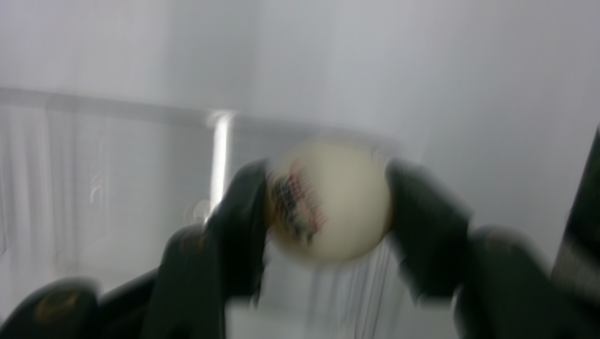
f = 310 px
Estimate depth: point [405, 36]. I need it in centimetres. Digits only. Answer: 19.7
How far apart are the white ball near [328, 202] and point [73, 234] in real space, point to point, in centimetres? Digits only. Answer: 28.3
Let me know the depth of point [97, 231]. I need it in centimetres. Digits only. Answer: 26.0
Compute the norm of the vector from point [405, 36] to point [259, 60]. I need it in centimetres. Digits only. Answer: 9.8
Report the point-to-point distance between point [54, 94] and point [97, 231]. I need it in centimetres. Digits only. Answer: 11.7
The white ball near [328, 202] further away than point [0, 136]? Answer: No
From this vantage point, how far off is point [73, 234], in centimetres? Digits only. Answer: 26.4
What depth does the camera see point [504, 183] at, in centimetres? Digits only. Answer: 21.0
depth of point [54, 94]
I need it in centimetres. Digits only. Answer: 23.8
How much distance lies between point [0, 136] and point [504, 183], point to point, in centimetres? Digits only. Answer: 39.3
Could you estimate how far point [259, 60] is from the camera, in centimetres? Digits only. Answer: 21.2
